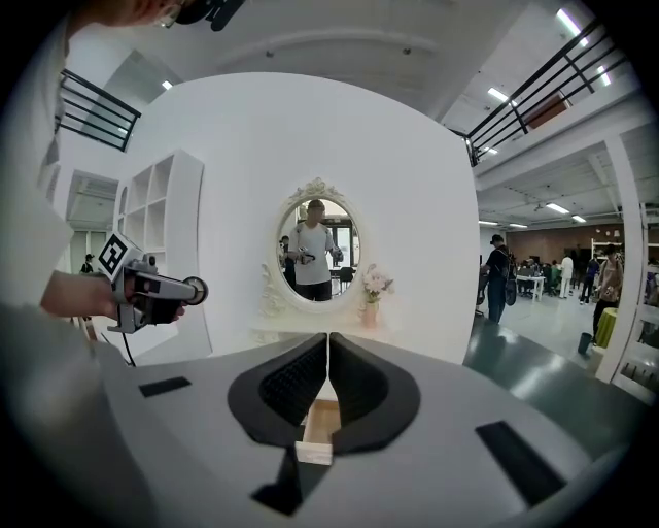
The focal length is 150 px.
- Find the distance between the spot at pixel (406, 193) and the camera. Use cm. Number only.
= 75.7
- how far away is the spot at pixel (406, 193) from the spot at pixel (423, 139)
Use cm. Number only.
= 41.9
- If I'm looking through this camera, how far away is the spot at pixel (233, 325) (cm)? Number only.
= 89.0
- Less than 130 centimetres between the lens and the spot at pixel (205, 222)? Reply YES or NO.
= YES
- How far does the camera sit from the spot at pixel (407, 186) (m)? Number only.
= 0.754
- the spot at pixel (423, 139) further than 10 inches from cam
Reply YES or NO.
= YES
